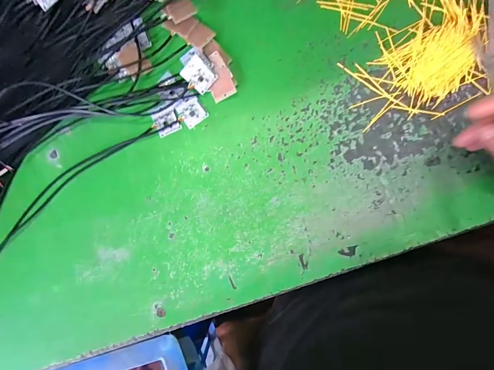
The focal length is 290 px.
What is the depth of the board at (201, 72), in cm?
29.9
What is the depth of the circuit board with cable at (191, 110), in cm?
30.2
